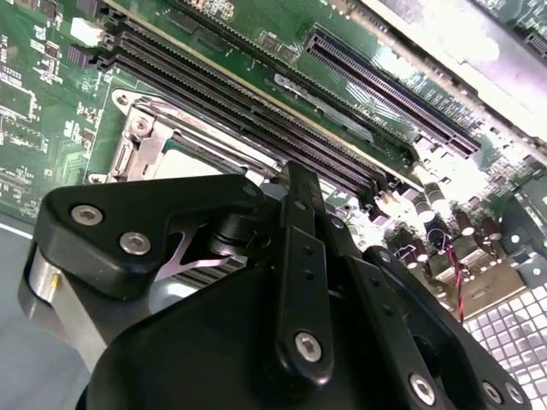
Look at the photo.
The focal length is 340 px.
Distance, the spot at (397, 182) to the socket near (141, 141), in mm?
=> 125 millimeters
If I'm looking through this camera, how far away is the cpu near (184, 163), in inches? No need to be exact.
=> 7 inches
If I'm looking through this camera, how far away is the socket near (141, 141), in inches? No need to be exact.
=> 7 inches
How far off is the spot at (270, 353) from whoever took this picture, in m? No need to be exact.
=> 0.06 meters
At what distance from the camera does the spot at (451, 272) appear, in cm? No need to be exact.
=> 19 centimeters
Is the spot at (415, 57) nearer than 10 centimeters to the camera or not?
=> yes
